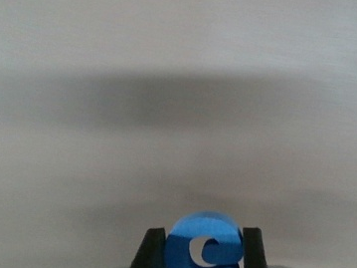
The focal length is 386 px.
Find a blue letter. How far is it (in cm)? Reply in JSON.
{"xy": [204, 252], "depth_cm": 14.2}
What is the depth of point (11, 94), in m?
0.211
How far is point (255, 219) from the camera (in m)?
0.210
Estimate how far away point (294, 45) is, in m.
0.200
